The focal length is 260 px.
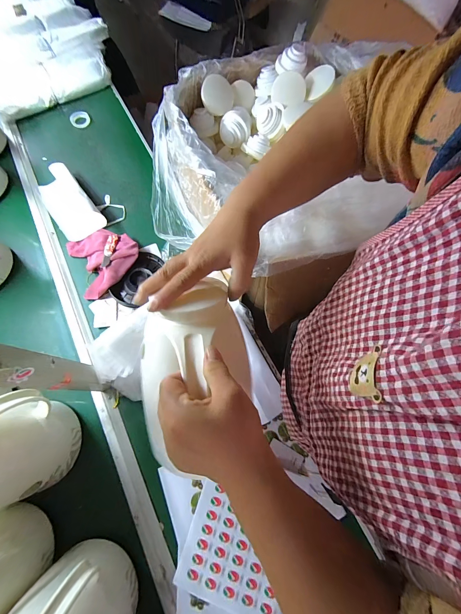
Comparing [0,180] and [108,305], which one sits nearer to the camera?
[108,305]

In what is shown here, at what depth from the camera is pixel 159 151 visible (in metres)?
0.682

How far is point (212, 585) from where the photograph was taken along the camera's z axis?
0.442m

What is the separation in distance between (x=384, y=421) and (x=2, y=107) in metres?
1.247

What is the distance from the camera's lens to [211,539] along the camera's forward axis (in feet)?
1.527

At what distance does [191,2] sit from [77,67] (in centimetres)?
126.0

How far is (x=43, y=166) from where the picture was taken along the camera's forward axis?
772 mm

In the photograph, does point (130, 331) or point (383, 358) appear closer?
point (383, 358)

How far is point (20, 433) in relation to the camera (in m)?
0.419

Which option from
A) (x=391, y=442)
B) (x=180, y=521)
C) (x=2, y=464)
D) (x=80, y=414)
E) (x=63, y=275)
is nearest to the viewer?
(x=391, y=442)

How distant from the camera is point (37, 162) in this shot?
0.789 m

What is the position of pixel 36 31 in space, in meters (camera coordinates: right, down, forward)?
(-0.648, -0.919, 0.865)

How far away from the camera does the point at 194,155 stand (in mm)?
554

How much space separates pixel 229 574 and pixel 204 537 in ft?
0.218

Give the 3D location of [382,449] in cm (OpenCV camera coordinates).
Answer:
(12.4, 11.6, 21.1)

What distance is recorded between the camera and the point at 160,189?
68.3cm

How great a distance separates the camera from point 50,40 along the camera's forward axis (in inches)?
33.72

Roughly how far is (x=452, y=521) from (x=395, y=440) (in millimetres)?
51

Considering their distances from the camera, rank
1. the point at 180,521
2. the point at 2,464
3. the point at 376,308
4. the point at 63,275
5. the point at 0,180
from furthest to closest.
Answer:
the point at 0,180 → the point at 63,275 → the point at 180,521 → the point at 2,464 → the point at 376,308

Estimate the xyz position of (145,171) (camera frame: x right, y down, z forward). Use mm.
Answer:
(-255, -405, 777)

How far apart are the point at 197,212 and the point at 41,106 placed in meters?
0.716

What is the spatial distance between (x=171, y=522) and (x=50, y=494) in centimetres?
23.2

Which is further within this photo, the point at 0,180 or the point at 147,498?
the point at 0,180
